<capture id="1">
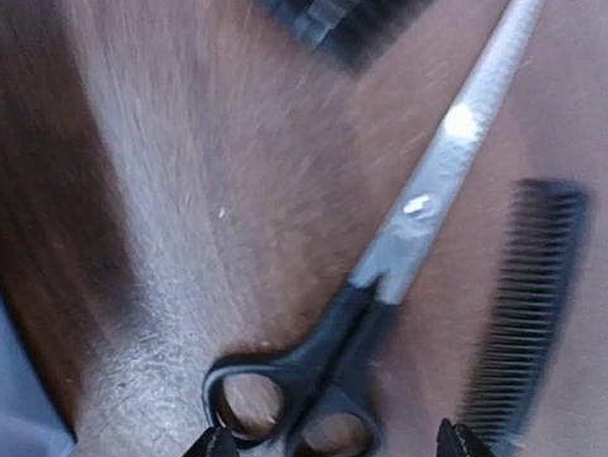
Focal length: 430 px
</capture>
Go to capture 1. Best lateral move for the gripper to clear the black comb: left.
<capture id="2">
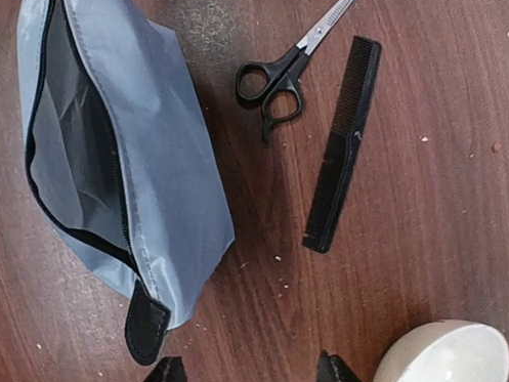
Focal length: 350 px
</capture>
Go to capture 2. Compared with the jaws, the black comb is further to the right in the image.
